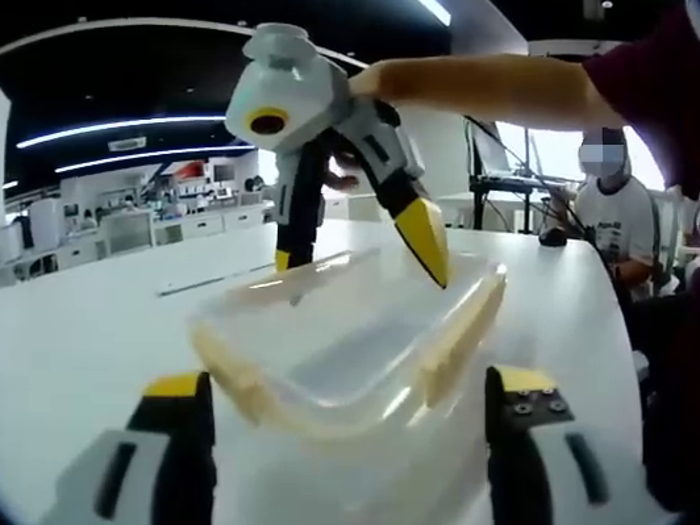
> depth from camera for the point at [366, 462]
12.8 cm
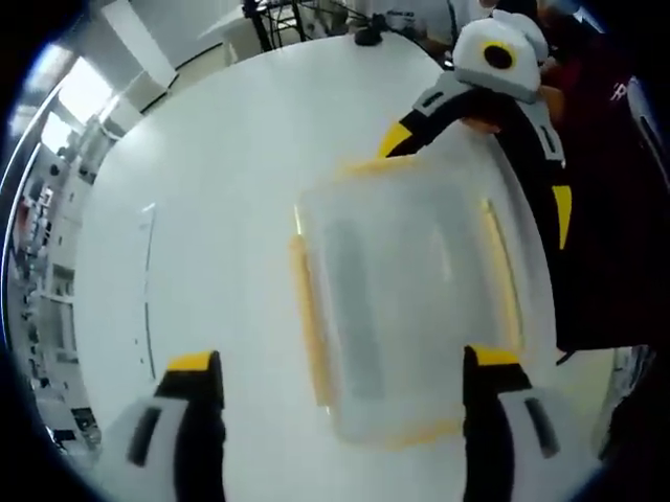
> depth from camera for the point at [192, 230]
26.2 cm
